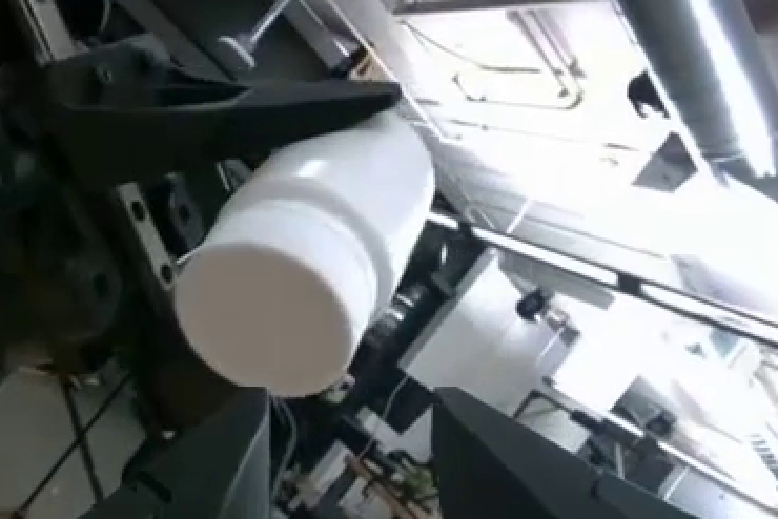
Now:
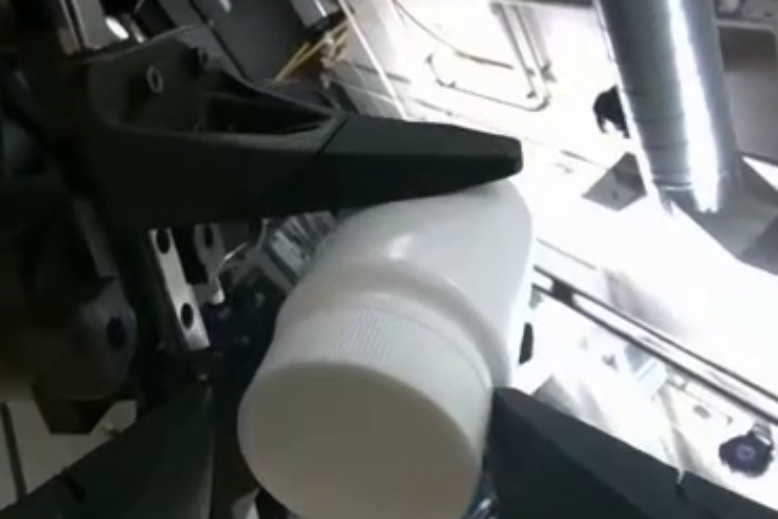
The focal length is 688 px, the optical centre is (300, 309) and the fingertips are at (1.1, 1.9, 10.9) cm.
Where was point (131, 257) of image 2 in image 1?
[118, 236]
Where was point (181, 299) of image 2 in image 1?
[160, 260]
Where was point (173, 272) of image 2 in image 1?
[150, 238]
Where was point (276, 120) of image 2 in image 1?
[208, 96]
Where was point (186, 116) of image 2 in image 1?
[136, 101]
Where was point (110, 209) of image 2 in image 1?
[79, 175]
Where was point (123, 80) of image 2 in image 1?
[78, 77]
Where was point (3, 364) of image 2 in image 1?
[21, 328]
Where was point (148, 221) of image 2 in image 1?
[110, 181]
